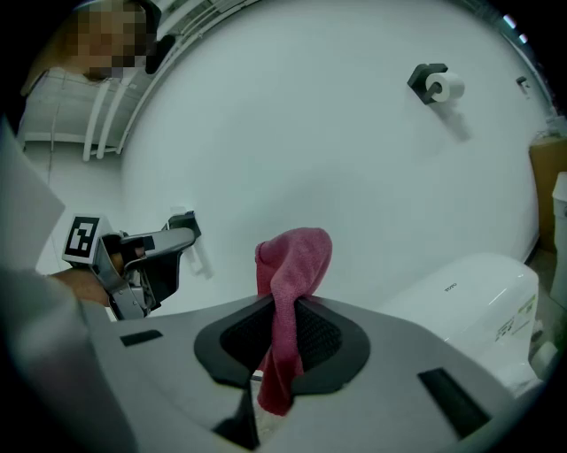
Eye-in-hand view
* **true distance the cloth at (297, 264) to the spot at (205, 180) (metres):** 0.54
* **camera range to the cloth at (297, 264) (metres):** 0.10
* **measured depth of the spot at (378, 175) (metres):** 0.31
